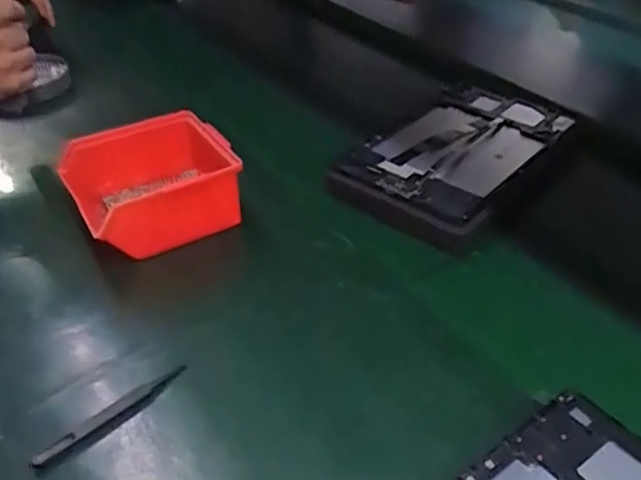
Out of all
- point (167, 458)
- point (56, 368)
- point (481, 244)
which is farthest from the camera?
point (481, 244)

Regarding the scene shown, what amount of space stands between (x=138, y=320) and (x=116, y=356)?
3.8 centimetres

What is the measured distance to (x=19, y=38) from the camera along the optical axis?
59.6cm

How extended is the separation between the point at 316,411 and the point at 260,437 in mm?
40

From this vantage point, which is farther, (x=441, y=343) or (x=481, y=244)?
(x=481, y=244)

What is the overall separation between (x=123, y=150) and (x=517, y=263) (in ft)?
1.183

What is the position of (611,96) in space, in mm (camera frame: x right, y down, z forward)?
(549, -270, 1192)

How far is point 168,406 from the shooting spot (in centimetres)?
41.6

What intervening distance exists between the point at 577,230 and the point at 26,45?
0.570 metres

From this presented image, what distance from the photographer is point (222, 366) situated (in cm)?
43.4

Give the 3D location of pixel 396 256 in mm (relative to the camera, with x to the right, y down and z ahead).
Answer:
(62, 14, 519)

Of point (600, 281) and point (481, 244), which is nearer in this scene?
point (481, 244)

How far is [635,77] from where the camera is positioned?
1.120 meters

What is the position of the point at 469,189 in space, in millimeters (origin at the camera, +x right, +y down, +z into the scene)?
(133, -45, 565)

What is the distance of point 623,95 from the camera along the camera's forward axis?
1.160 meters

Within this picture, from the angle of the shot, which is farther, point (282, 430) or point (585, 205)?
point (585, 205)

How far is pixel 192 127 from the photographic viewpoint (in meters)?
0.596

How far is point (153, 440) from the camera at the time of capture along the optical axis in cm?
40.0

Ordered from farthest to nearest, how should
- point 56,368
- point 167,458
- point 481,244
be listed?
point 481,244 > point 56,368 > point 167,458

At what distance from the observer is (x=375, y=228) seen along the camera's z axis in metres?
0.545

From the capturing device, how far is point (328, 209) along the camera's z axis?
21.74 inches

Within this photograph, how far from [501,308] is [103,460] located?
299 mm

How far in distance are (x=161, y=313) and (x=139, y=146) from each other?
7.14 inches
